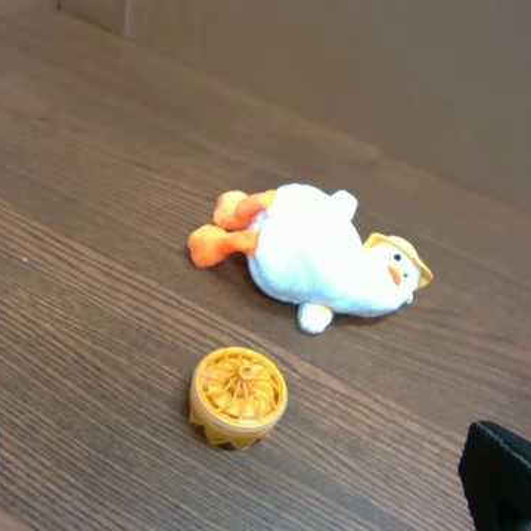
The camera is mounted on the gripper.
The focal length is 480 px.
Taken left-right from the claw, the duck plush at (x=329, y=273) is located 63 mm right.
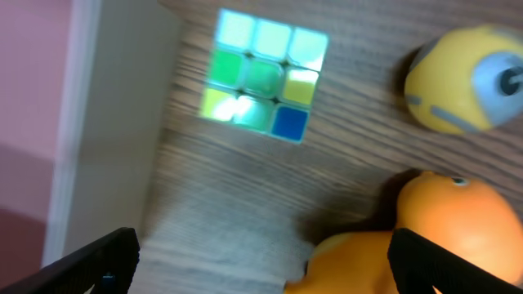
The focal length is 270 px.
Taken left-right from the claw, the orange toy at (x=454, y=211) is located 105 mm right.
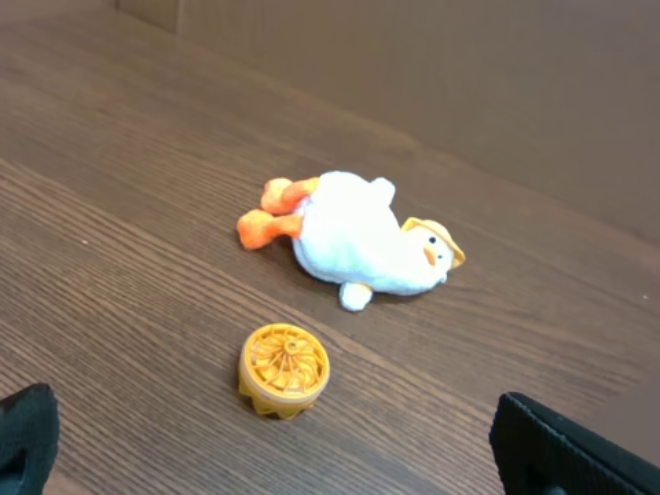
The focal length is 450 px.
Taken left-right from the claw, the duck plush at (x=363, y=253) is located 59 mm right.
